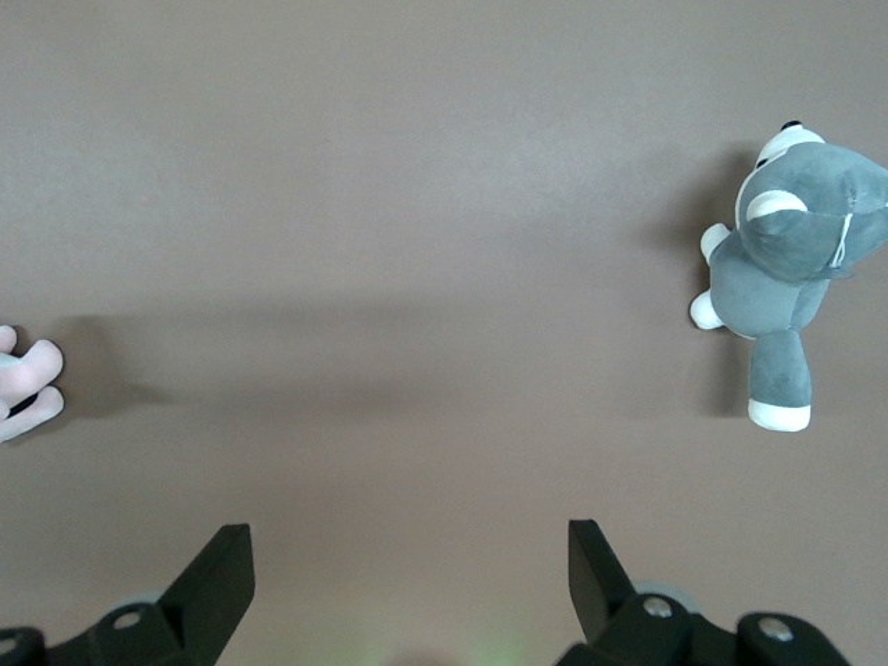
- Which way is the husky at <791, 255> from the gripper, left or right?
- Right
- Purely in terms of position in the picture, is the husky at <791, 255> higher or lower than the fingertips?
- Higher
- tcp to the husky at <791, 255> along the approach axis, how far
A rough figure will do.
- About 29 cm
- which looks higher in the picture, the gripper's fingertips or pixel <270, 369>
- Pixel <270, 369>
